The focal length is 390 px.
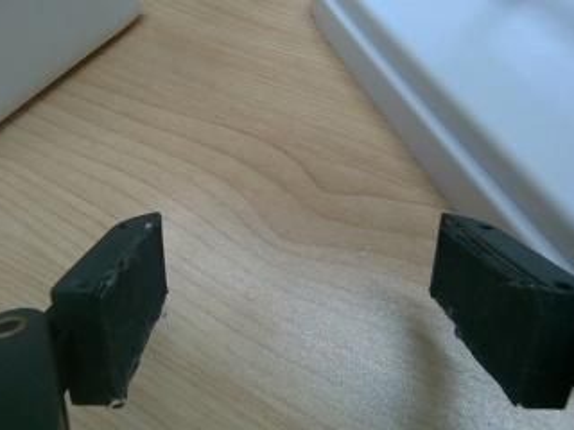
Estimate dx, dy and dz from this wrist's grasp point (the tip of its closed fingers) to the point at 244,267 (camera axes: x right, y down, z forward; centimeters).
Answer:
(-1.7, 1.2, 1.9)

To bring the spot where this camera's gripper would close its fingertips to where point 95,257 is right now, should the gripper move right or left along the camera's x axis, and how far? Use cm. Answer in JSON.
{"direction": "left", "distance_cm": 3.9}

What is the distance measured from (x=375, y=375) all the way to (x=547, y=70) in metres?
0.114

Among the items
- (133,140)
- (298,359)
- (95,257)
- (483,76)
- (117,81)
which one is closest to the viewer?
(95,257)

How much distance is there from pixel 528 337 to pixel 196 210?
0.111m

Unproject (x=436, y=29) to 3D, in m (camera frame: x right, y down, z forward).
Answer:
(0.058, -0.072, 0.153)

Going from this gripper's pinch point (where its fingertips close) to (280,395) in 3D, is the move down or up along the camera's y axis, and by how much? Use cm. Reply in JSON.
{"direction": "down", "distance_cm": 4.4}

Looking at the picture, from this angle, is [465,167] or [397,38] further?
[397,38]

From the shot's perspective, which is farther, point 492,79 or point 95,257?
point 492,79

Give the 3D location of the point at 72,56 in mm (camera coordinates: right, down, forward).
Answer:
(-114, -84, 199)

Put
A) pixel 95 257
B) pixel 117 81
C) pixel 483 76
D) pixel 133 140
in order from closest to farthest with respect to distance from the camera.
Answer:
pixel 95 257 < pixel 483 76 < pixel 133 140 < pixel 117 81

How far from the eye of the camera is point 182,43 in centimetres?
21.1

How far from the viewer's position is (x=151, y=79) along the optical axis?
195 millimetres

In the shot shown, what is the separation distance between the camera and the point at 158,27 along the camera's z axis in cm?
22.3

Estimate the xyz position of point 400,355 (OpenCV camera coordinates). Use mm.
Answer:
(32, 40, 113)

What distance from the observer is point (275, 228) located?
0.140 metres

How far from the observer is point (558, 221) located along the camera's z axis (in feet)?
0.348

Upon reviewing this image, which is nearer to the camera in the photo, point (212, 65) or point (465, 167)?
point (465, 167)

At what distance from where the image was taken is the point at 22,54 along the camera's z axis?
0.175 m

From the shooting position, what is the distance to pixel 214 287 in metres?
0.129

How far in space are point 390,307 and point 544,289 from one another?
0.059m

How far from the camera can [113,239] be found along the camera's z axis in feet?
0.264

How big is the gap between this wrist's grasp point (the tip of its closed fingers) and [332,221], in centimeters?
3.1

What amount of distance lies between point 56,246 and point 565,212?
16.4cm

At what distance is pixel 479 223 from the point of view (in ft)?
0.291

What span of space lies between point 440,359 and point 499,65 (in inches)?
3.96

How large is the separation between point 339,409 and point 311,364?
0.045 feet
